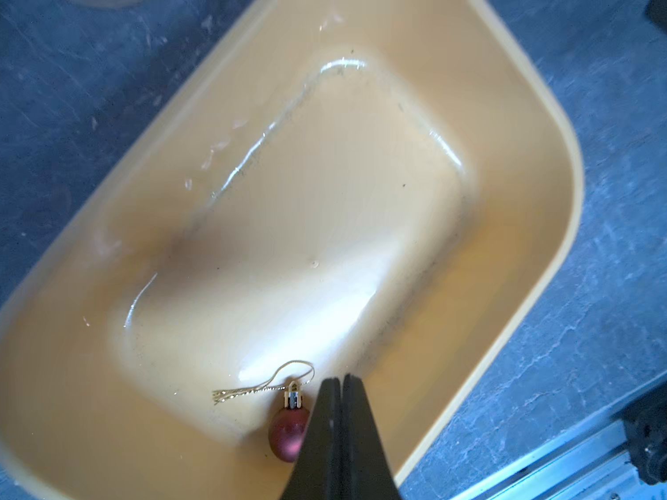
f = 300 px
The tiny dark red bauble: nearer than 20 cm to the end effector's fingertips?
=> yes
